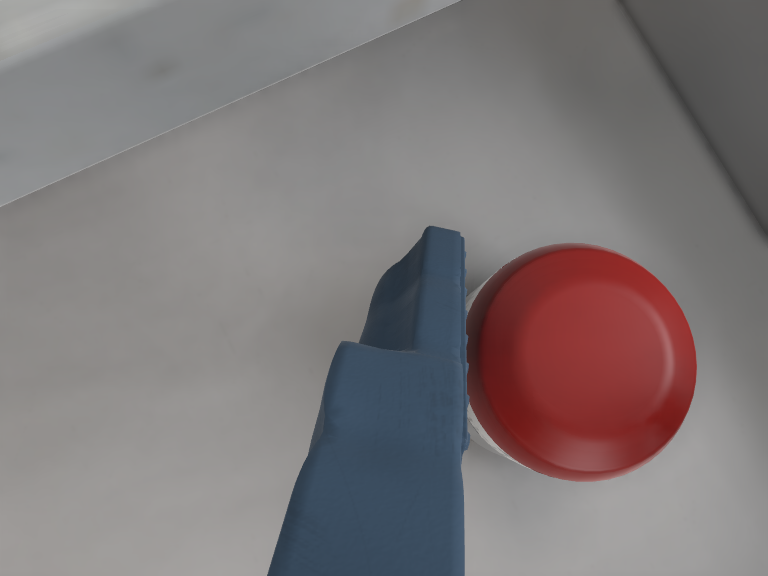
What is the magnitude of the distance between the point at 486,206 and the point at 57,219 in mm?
150

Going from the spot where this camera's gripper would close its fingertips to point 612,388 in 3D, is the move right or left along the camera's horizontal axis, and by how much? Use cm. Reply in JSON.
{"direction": "right", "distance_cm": 3.9}

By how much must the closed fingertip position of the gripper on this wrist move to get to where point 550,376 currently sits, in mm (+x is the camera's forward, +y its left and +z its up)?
(-2, -24, -21)

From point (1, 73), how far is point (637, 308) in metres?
0.139

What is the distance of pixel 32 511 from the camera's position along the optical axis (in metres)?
0.195

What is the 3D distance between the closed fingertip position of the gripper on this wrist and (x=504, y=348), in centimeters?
1.9

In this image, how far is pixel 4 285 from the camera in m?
0.206

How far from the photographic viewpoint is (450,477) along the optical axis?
0.075 metres

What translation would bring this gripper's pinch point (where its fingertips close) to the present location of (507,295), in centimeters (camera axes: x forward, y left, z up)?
(0.4, -1.5, -0.1)

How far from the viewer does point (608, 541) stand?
0.665ft

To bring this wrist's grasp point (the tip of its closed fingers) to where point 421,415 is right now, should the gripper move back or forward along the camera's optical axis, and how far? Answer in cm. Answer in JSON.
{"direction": "back", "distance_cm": 6.7}

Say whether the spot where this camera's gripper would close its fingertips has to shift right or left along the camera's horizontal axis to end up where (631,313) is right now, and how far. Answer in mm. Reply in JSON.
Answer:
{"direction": "right", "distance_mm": 45}

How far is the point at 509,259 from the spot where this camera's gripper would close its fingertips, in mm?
73

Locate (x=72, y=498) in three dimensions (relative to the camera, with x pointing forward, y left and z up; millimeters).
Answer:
(196, 100, -67)

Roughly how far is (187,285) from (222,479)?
6.6 cm

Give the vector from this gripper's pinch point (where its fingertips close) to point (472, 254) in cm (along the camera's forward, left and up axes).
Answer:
(6.7, -1.5, 1.3)

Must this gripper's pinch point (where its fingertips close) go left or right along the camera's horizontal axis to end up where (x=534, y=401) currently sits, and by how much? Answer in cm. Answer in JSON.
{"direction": "right", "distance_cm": 2.0}

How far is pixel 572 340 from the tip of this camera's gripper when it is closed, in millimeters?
32

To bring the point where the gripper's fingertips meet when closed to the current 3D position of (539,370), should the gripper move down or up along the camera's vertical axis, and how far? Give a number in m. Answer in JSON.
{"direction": "down", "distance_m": 0.019}

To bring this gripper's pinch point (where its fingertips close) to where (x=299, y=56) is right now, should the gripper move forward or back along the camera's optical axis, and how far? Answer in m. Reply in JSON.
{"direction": "back", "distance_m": 0.033}
